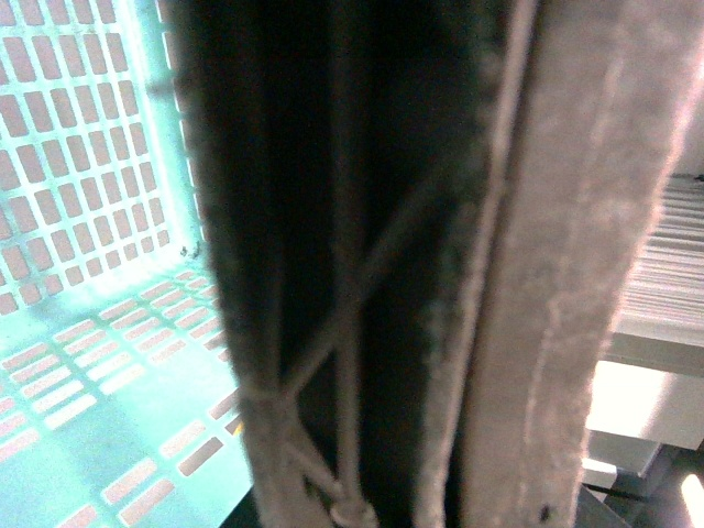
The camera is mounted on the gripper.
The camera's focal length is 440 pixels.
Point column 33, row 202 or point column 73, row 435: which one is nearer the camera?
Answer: point column 73, row 435
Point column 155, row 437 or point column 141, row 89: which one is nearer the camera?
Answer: point column 155, row 437
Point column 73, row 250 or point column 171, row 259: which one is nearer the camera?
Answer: point column 73, row 250
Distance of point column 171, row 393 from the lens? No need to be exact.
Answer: 23 centimetres
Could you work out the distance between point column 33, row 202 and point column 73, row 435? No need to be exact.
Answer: 14 centimetres
